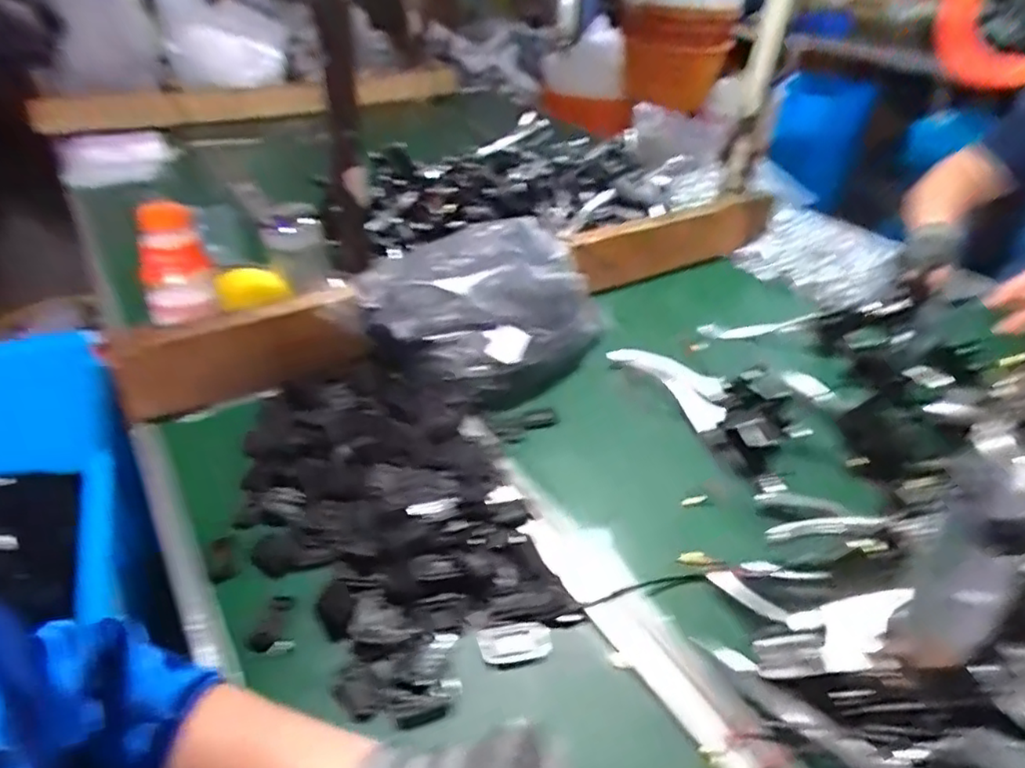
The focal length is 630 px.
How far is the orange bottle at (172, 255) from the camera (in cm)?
67.4
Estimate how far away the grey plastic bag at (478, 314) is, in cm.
74.0
